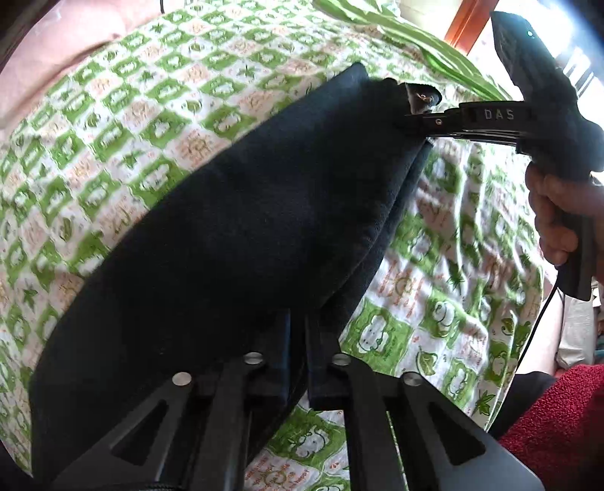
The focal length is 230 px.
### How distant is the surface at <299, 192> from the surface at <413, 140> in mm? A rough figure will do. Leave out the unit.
116

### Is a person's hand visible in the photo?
Yes, at the right side.

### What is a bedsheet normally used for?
It is used to cover a mattress so that people can sleep on it comfortably.

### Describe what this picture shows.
A black gripper in the foreground and another hand-held black gripper are at either end of a dark piece of fabric lying over a green-and-white patterned sheet.

